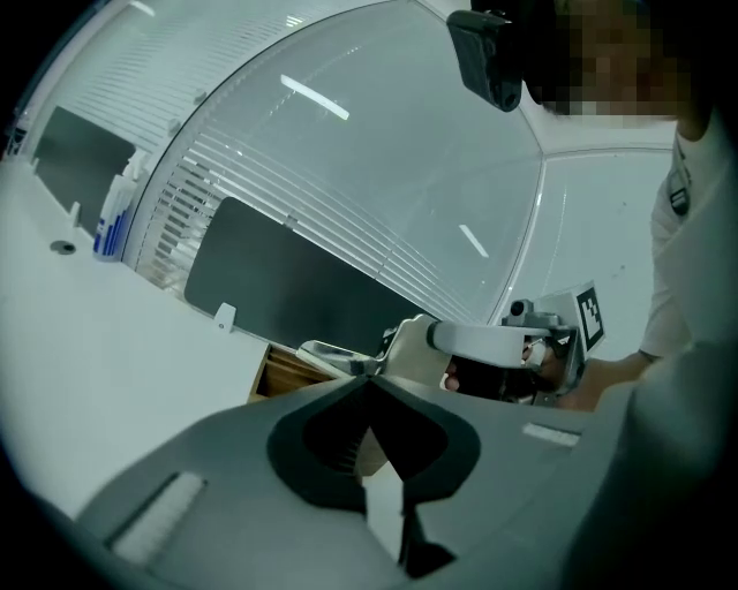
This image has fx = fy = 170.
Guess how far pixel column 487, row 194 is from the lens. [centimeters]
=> 77.4
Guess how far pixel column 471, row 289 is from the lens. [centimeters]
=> 80.0
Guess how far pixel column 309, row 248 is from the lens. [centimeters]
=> 40.5
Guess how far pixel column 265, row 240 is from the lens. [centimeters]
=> 35.3
